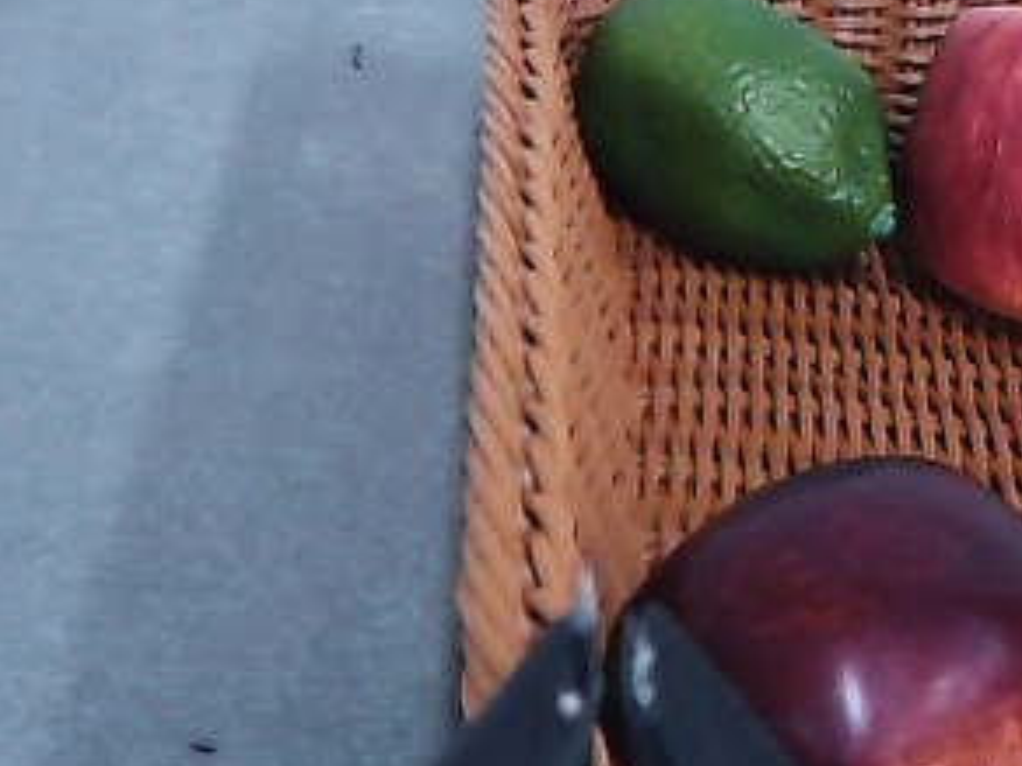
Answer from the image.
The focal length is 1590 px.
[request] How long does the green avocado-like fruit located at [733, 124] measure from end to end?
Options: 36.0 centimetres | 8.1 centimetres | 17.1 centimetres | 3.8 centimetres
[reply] 8.1 centimetres
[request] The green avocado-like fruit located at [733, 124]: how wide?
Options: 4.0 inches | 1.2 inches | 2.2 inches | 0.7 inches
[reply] 2.2 inches
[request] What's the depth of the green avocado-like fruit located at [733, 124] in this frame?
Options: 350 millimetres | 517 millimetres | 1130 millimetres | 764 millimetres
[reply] 350 millimetres
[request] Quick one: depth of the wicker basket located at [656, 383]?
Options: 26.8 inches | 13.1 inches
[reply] 13.1 inches
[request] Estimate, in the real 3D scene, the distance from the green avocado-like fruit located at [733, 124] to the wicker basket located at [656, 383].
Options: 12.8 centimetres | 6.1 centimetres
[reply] 6.1 centimetres
